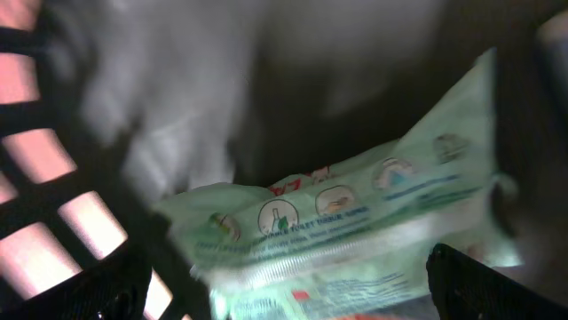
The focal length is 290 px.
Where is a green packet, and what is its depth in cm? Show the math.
Location: (312, 252)
Edge pixels: (210, 291), (495, 161)
Span in the image = √((495 − 210)² + (291 − 161)²) = 313 px
Real span ≈ 10.2 cm
Distance from the camera = focal length × real span / span in the image = 290 × 10.2 / 313 = 9.5 cm
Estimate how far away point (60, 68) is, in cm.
11.1
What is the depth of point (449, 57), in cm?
10.2
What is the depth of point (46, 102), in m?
0.110
